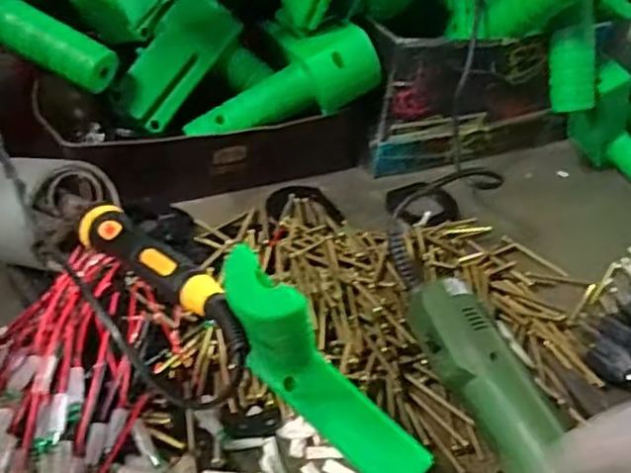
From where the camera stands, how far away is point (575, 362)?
405mm

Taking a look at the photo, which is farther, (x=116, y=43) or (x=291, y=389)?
(x=116, y=43)

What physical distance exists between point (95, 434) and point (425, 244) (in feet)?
0.827

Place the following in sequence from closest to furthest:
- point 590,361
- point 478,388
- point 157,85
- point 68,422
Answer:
point 68,422 < point 478,388 < point 590,361 < point 157,85

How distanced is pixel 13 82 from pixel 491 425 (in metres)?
0.420

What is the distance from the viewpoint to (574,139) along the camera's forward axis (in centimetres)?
61.4

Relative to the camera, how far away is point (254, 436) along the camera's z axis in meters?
0.343

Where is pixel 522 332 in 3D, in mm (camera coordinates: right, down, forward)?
(133, 62, 415)

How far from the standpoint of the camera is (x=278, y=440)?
0.344 m

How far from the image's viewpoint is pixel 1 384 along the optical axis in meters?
0.312

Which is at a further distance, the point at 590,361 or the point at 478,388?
the point at 590,361

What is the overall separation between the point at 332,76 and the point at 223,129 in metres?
0.089

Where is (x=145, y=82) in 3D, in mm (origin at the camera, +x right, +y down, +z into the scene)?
(-125, -114, 478)

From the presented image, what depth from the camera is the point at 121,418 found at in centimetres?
31.7

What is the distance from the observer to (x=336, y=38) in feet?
1.558

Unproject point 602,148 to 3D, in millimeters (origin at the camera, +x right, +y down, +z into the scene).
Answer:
(259, -79, 584)

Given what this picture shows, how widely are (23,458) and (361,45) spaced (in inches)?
13.37

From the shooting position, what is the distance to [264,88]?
1.577 feet

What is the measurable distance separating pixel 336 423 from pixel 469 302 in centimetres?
12.4

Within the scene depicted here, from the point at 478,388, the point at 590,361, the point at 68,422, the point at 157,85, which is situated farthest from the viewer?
the point at 157,85

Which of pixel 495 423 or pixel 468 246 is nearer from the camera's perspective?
pixel 495 423

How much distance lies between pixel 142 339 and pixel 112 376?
0.025 meters

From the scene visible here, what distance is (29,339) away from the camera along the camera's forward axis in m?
0.335
